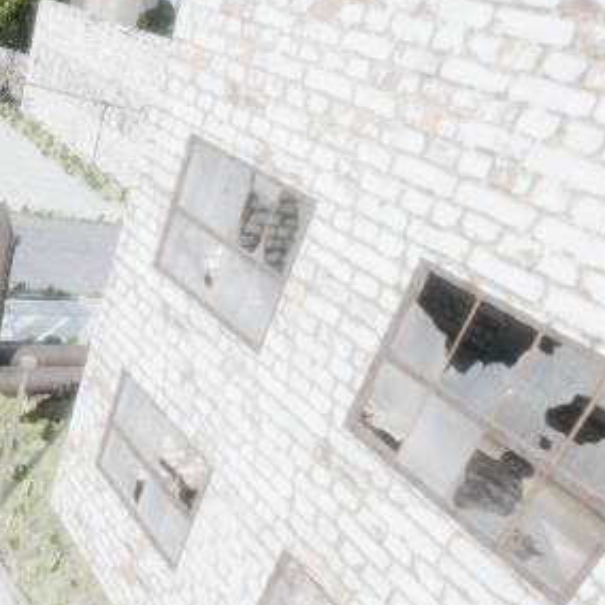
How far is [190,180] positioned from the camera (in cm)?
1057

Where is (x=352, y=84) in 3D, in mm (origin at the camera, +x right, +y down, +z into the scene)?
(489, -2387, 8105)

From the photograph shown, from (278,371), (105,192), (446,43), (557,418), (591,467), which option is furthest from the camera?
(105,192)

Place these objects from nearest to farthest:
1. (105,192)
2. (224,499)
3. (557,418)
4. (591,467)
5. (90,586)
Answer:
(224,499) → (90,586) → (591,467) → (557,418) → (105,192)

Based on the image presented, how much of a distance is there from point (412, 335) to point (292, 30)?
8943mm

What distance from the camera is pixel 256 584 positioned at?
345 inches

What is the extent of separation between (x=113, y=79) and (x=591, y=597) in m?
40.6

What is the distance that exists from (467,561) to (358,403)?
202 cm

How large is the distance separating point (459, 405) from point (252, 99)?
485cm

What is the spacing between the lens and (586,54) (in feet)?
20.9

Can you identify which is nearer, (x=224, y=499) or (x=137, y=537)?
(x=224, y=499)

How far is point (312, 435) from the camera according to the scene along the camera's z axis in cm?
824

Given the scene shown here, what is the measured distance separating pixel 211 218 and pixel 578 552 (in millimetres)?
7728

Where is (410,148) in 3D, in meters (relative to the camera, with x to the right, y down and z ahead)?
(1.05, -1.55, 7.53)

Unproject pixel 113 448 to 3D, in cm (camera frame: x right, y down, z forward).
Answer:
(-385, 297, 1319)

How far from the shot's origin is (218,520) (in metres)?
9.38

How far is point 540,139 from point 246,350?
432 cm

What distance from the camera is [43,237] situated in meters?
27.4

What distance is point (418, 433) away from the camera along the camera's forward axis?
445 inches

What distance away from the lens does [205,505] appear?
9584 millimetres

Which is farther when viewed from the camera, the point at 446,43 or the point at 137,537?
the point at 137,537

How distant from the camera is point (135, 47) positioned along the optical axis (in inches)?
1547

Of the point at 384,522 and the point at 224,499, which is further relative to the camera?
the point at 224,499
